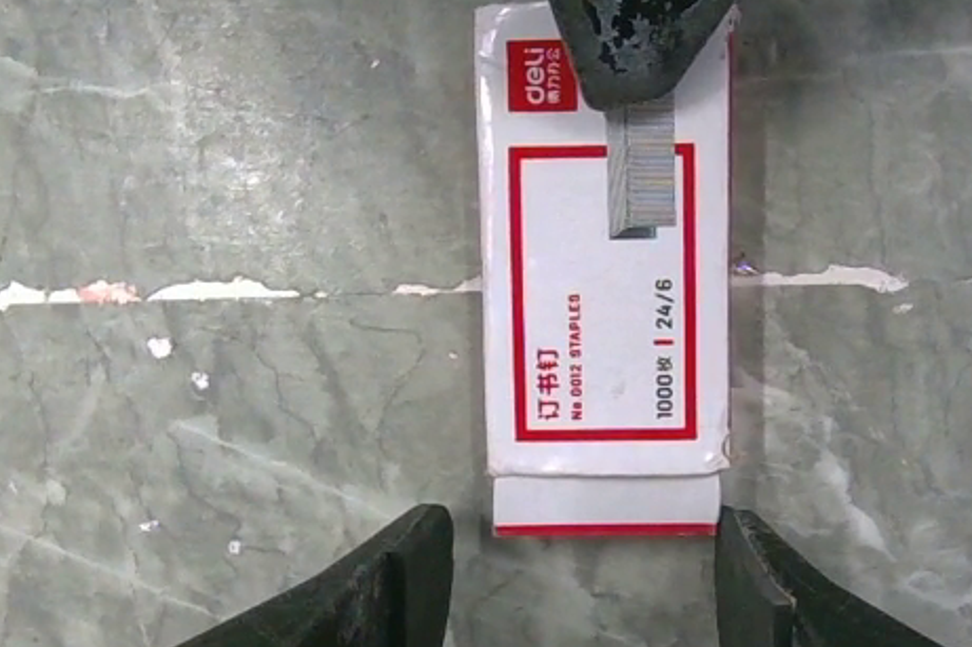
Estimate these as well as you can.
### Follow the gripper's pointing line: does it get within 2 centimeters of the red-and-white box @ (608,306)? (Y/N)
N

